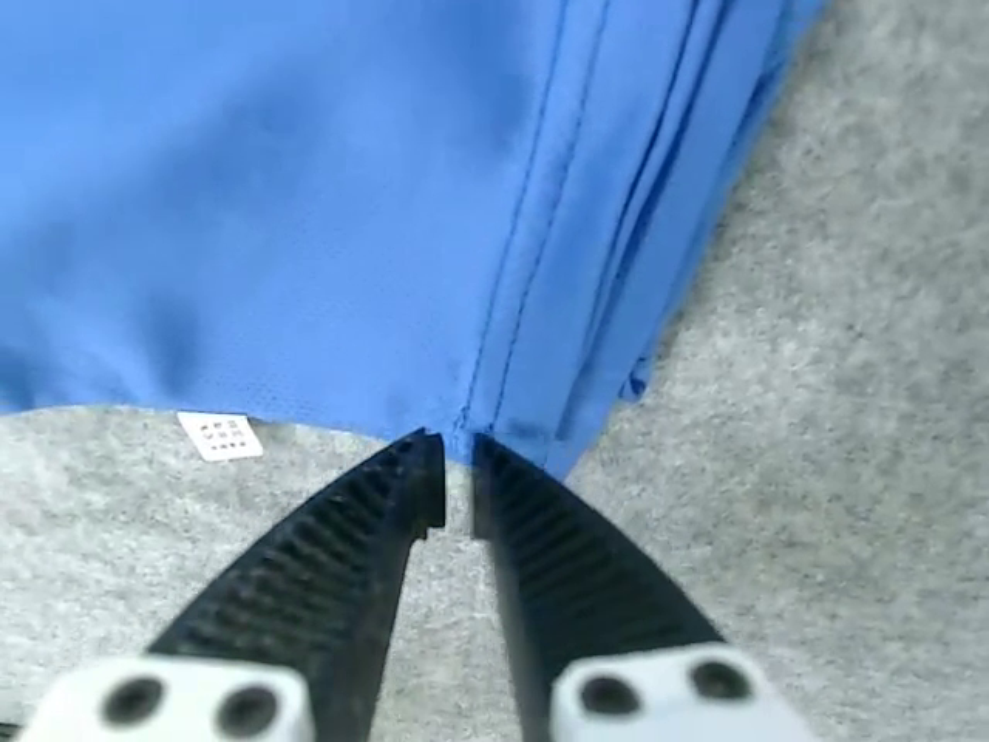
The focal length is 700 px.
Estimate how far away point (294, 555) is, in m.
0.099
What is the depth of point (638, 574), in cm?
9.6
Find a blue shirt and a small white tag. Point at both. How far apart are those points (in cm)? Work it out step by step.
Blue shirt: pixel (311, 203), depth ≈ 13.4 cm
Small white tag: pixel (221, 438), depth ≈ 17.1 cm
Difference in the image plane ≈ 5.8 cm
Depth difference = 17.1 - 13.4 = 3.7 cm
Straight-line distance = √(difference in the image plane² + depth difference²) = √(5.8² + 3.7²) = 6.9 cm
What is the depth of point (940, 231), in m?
0.122
